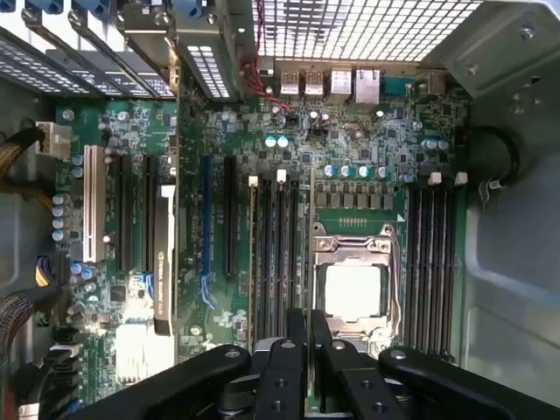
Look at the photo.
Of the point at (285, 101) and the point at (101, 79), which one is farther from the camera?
The point at (285, 101).

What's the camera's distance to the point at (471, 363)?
Roughly 26.4cm.

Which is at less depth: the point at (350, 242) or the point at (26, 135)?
The point at (26, 135).

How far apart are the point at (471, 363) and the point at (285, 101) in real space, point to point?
Roughly 24.8cm.

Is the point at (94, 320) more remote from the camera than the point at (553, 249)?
Yes.

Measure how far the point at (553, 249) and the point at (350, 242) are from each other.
Roughly 12.5cm.

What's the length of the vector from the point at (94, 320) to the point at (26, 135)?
Roughly 14.4cm.

